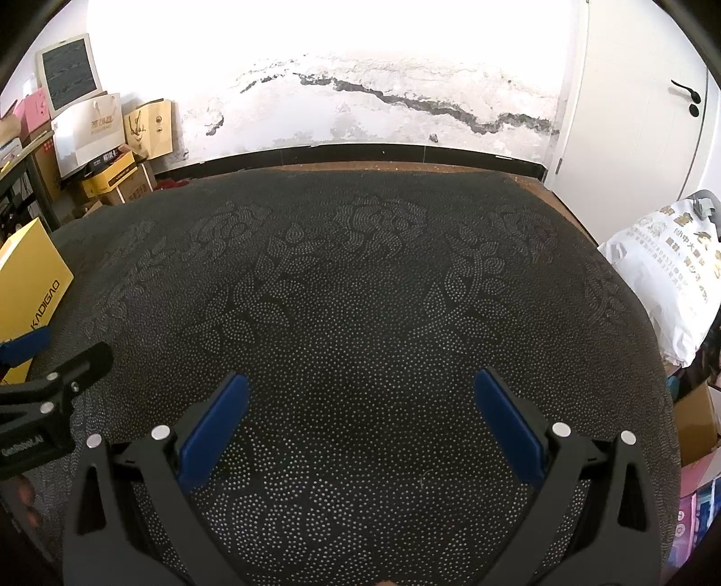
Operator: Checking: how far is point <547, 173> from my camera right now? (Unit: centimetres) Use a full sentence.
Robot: The camera is separated from point <547, 173> by 130.3 centimetres.
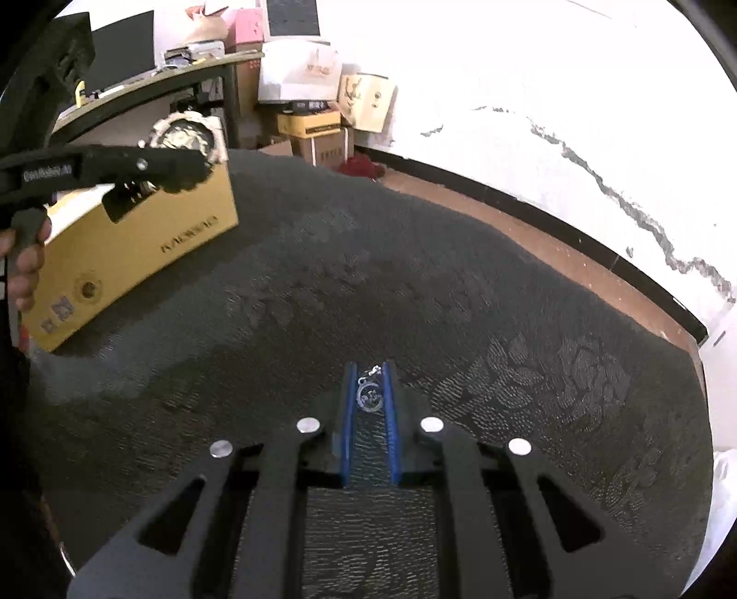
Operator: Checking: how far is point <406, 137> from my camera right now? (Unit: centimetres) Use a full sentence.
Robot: The camera is separated from point <406, 137> by 142.3 centimetres.
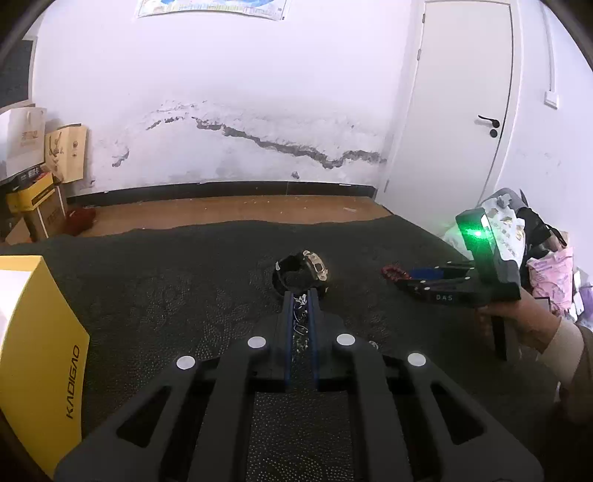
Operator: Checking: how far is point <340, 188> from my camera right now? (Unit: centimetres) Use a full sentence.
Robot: The camera is separated from point <340, 188> by 179.8 centimetres.
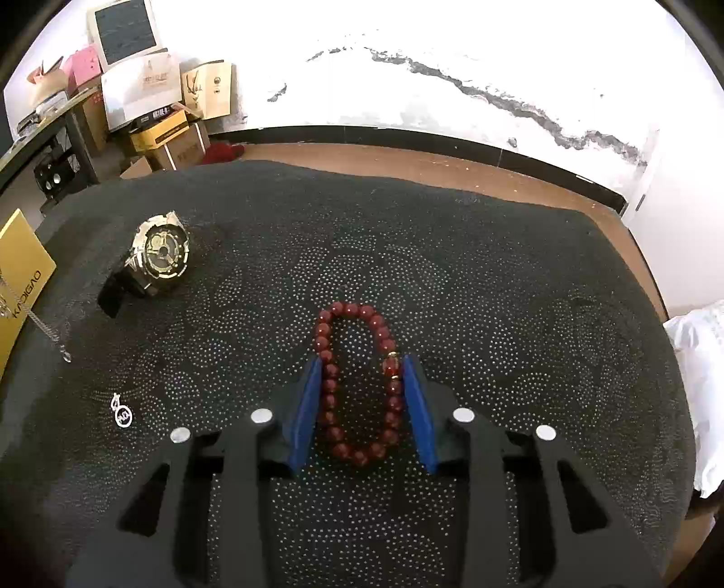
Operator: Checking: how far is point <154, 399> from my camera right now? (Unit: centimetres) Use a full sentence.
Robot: The camera is separated from point <154, 399> by 11.6 centimetres.
